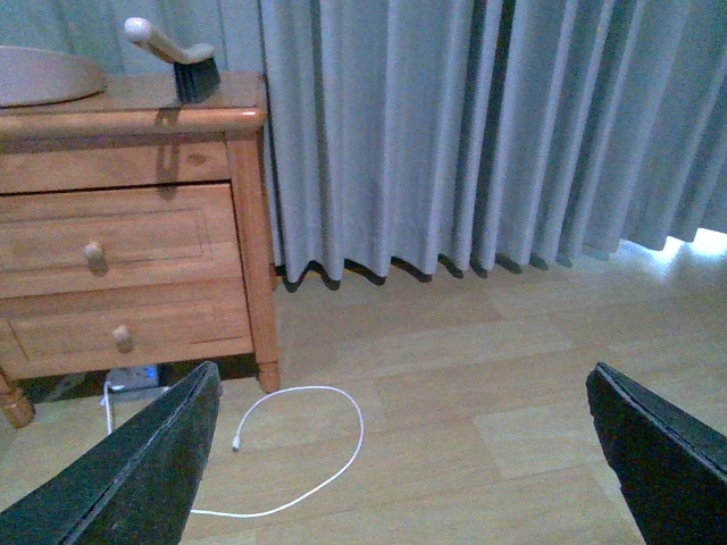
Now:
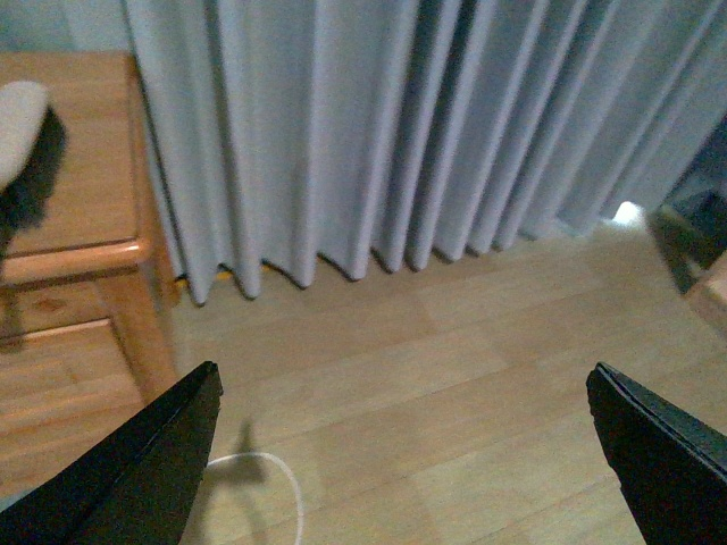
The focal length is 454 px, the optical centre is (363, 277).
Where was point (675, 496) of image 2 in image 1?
on the gripper
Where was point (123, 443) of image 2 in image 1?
on the gripper
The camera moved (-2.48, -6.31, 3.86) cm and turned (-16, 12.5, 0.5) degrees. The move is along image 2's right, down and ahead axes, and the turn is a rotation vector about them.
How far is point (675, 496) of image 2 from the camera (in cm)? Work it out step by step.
Same point in image 1: it moves with the camera, so can't triangulate
Depth ≈ 7.6 cm
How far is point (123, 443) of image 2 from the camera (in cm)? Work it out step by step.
Same point in image 1: it moves with the camera, so can't triangulate
Depth ≈ 7.3 cm
